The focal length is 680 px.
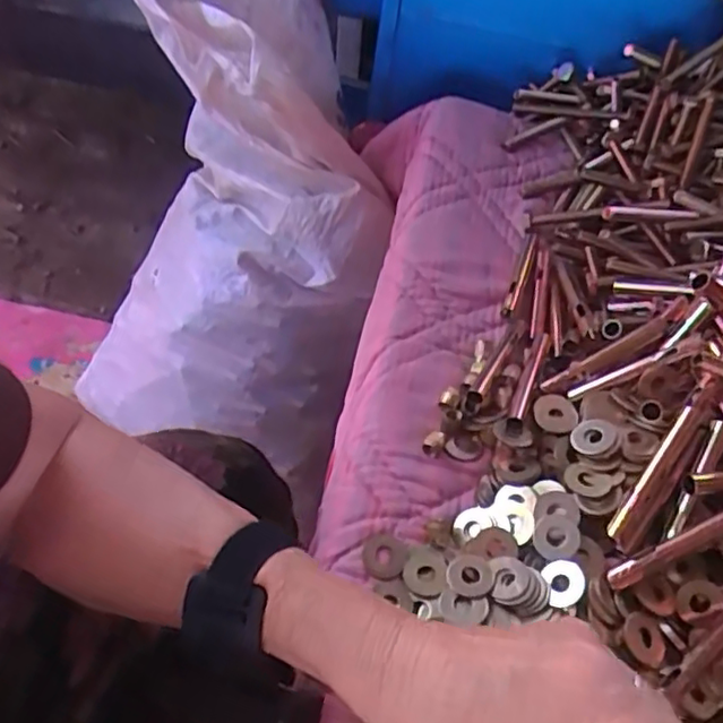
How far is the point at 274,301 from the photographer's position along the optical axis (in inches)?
27.65

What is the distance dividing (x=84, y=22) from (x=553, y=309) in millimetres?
1010

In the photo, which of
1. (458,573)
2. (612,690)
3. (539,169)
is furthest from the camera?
(539,169)

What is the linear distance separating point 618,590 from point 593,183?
12.75 inches

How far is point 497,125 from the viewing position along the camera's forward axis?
1.967 ft

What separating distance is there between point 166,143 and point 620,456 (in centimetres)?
127.7

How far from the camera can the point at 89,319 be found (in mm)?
1122

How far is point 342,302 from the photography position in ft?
2.31

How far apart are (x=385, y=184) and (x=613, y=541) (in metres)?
0.43

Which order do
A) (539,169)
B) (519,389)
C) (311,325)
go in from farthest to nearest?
(311,325) → (539,169) → (519,389)

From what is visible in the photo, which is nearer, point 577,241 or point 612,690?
point 612,690

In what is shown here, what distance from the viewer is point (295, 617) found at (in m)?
0.27

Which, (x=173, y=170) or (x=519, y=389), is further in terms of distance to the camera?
(x=173, y=170)

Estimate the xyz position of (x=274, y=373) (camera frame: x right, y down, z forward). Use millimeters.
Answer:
(-95, 14, 742)

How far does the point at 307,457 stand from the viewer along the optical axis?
0.77 metres

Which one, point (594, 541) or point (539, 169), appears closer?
point (594, 541)

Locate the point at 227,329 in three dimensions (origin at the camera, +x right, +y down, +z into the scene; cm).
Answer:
(-14.2, -3.4, 72.6)

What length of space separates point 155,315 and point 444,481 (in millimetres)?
494

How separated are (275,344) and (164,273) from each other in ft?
0.49

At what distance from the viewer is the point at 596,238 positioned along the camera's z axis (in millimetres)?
492

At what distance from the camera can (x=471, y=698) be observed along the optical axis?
245mm

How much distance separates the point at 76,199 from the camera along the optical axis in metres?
1.34

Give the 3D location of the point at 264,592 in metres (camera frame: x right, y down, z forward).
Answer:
(-0.040, 0.095, 0.281)
